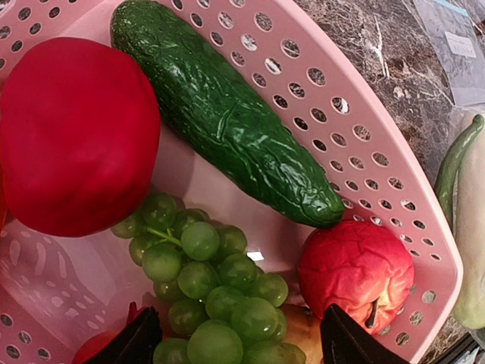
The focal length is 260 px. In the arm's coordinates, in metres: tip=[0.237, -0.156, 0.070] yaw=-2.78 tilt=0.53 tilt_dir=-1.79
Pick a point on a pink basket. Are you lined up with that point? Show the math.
Pink basket: at (380, 174)
Spot straight below the gripper: (242, 320)
Offset right in the picture ≈ 0.064 m
Offset up in the picture ≈ 0.057 m
Picture right, in the arm's axes = (cos(yaw), sin(yaw)) = (cos(-2.78), sin(-2.78)) = (-0.935, -0.354)
Picture up, in the arm's axes = (-sin(yaw), cos(yaw)) = (0.354, -0.935)
Move = offset right × picture right + offset up × picture up = 0.064 × (-0.935, -0.354) + 0.057 × (0.354, -0.935) = (-0.040, -0.076) m
Target = tip + move = (0.237, -0.156) + (-0.040, -0.076) = (0.197, -0.232) m
Distance to move = √((-0.040)² + (-0.076)²) = 0.086 m
Lined up (within 0.02 m)? 0.086 ≥ 0.02, so no
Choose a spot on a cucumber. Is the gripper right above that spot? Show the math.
Cucumber: at (227, 121)
Spot straight below the gripper: (242, 320)
Offset right in the picture ≈ 0.001 m
Offset up in the picture ≈ 0.081 m
Picture right, in the arm's axes = (cos(yaw), sin(yaw)) = (cos(-2.78), sin(-2.78)) = (-0.935, -0.354)
Picture up, in the arm's axes = (-sin(yaw), cos(yaw)) = (0.354, -0.935)
Move = offset right × picture right + offset up × picture up = 0.001 × (-0.935, -0.354) + 0.081 × (0.354, -0.935) = (0.028, -0.076) m
Target = tip + move = (0.237, -0.156) + (0.028, -0.076) = (0.265, -0.232) m
Distance to move = √(0.028² + (-0.076)²) = 0.081 m
Lined up (within 0.02 m)? 0.081 ≥ 0.02, so no
